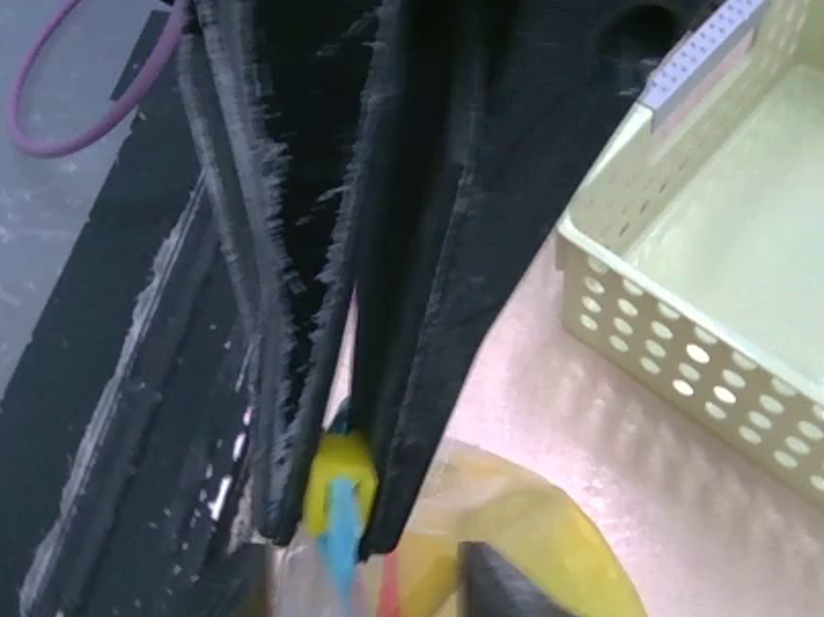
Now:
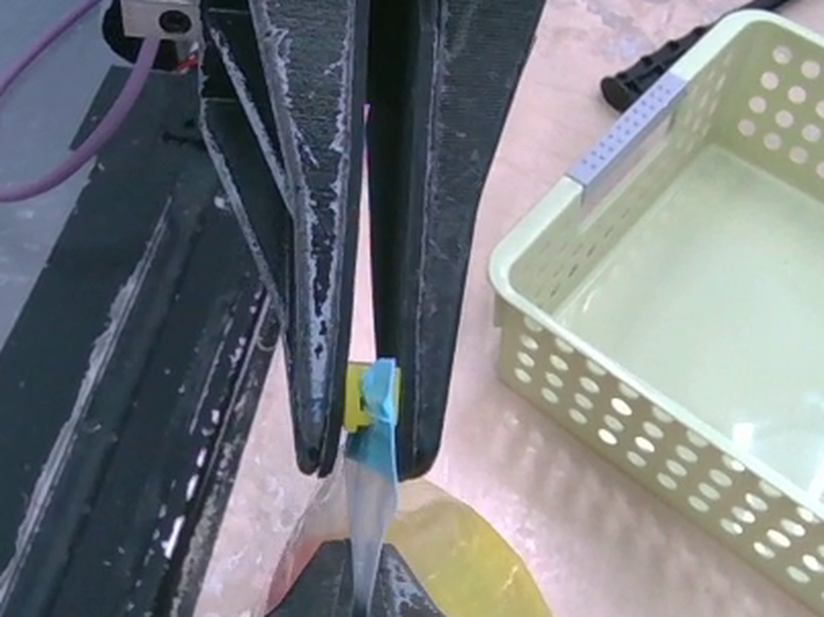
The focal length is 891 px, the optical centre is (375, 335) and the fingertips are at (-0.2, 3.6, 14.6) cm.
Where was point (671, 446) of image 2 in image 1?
[755, 396]
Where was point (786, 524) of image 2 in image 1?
out of view
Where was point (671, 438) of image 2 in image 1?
[754, 387]
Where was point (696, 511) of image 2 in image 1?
[782, 467]
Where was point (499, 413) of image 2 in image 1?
[564, 363]
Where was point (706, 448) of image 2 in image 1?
[794, 398]
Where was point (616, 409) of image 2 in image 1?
[692, 357]
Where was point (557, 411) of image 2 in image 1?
[627, 360]
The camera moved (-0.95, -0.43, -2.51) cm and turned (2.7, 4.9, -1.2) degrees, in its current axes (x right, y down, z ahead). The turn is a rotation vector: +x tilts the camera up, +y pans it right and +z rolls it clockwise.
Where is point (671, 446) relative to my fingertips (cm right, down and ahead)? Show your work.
In image 1: (755, 396)
Lens distortion: small
With the camera's turn undone = (755, 396) rotated by (-2.7, -4.9, 1.2) degrees = (668, 443)
Parallax in x = 668 − 671 = -3 px, too small to triangulate
Estimated depth ≈ 33.5 cm
Right of the camera = (x − centre x) × depth / focal length = (671 − 375) × 33.5 / 891 = 11.1 cm
Down from the camera = (y − centre y) × depth / focal length = (446 − 335) × 33.5 / 891 = 4.2 cm
From the fingertips = (right, down, depth) − fingertips = (11.1, 4.2, 33.5) − (-0.2, 3.6, 14.6) = (11.3, 0.6, 18.9) cm
Between the fingers? no
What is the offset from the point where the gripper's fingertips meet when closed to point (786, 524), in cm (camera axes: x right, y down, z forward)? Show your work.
In image 1: out of view, so can't triangulate
Estimated depth ≈ 31.8 cm
Right of the camera = (x − centre x) × depth / focal length = (786 − 375) × 31.8 / 891 = 14.7 cm
Down from the camera = (y − centre y) × depth / focal length = (524 − 335) × 31.8 / 891 = 6.7 cm
From the fingertips = (right, down, depth) − fingertips = (14.7, 6.7, 31.8) − (-0.2, 3.6, 14.6) = (14.9, 3.1, 17.2) cm
Between the fingers? no
